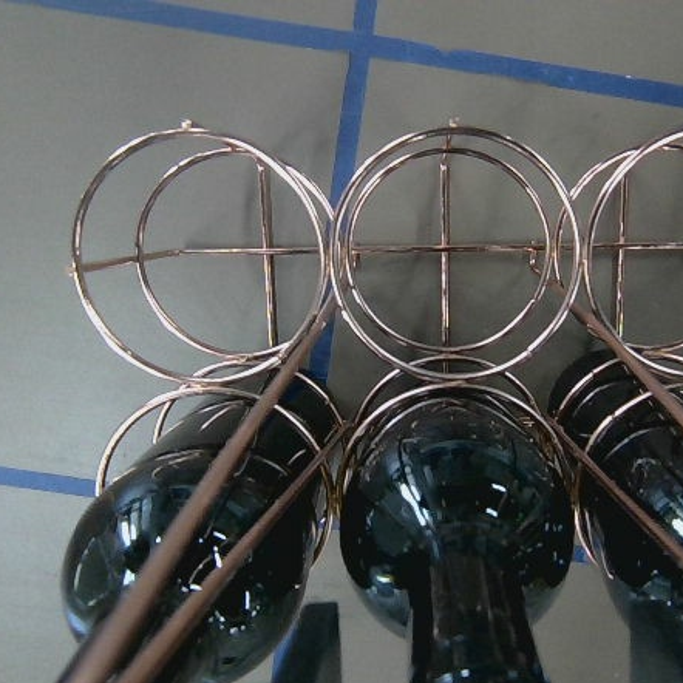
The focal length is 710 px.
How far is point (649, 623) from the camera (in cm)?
14.2
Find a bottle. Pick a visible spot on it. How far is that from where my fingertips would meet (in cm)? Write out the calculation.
Where the fingertips would meet: pixel (484, 634), depth ≈ 16.0 cm
Bottle: pixel (455, 518), depth ≈ 18.3 cm
Forward = object depth - fingertip depth = 18.3 - 16.0 = 2.3 cm
Right of the fingertips ≈ -0.6 cm
Down from the fingertips ≈ -2.1 cm
Total distance = √(forward² + right² + down²) = √(2.3² + (-0.6)² + (-2.1)²) = 3.2 cm
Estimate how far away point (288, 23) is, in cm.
32.9
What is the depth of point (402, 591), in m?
0.194
